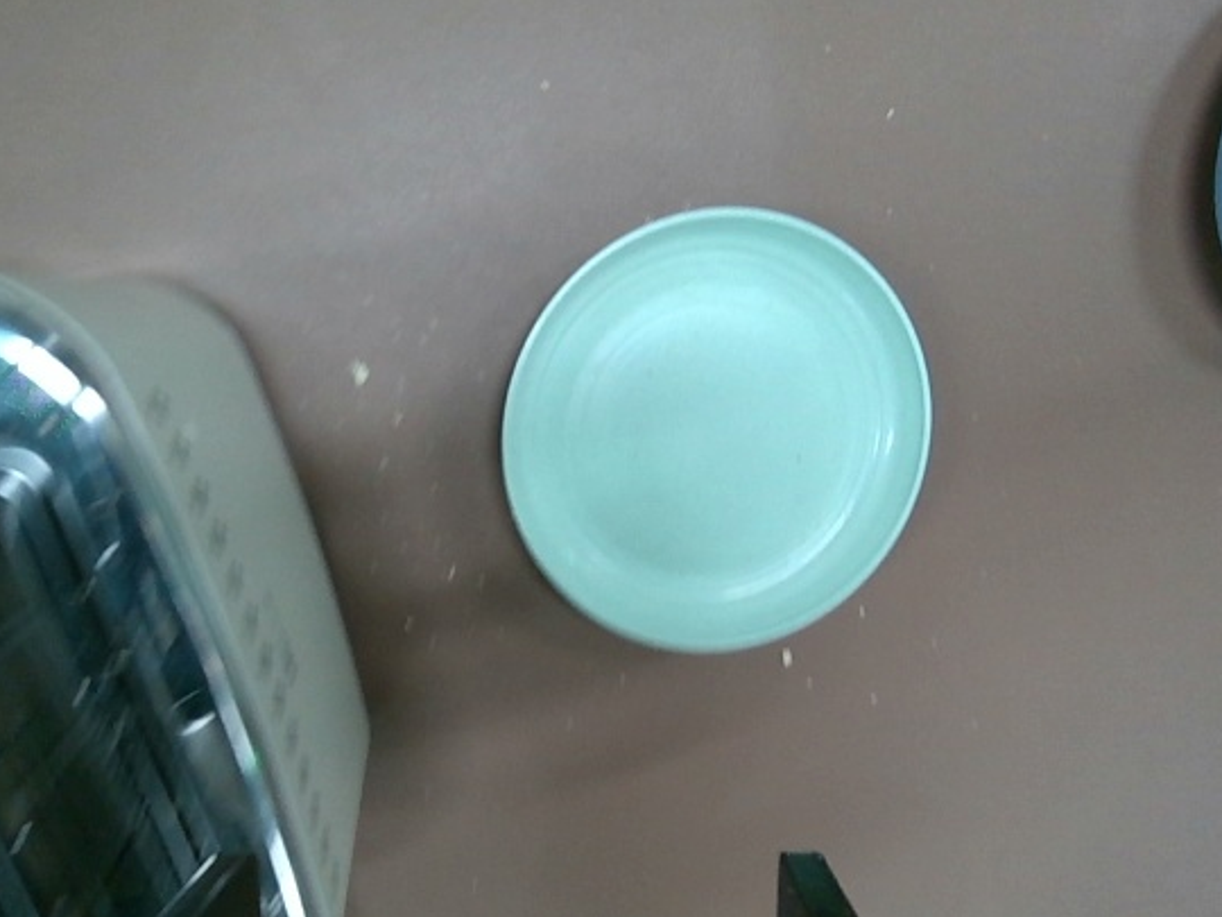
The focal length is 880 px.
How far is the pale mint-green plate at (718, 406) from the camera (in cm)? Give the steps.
True size ≈ 19.9 cm
Opposite edges: (716, 209), (716, 648)
Apparent size = 648 − 209 = 439 px
Depth = focal length × true size ÷ apparent size = 880 × 19.9 ÷ 439 = 39.9 cm
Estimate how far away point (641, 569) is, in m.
0.420
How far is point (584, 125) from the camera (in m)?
0.374
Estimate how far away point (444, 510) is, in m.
0.407
